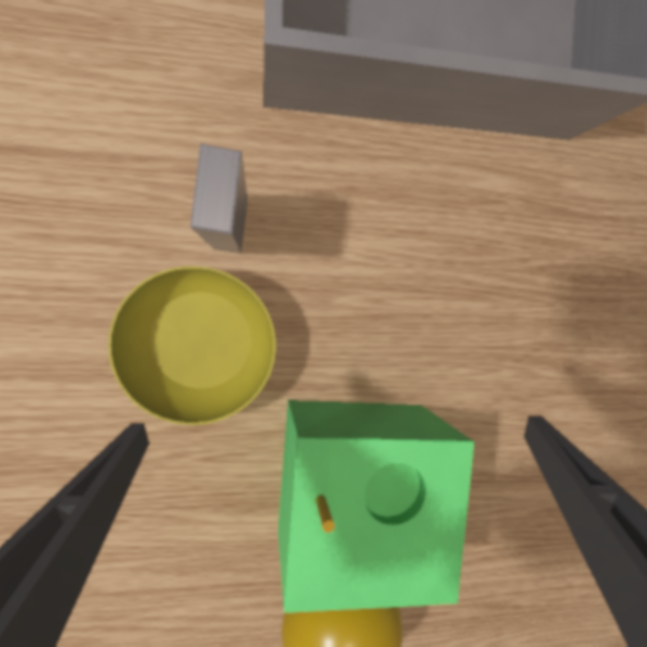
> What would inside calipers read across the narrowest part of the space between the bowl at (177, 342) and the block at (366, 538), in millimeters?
roughly 21 mm
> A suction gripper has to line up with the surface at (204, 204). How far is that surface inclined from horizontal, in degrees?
roughly 1°
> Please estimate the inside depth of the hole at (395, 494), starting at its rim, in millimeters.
roughly 9 mm
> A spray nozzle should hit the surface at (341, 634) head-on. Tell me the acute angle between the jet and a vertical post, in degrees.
roughly 36°
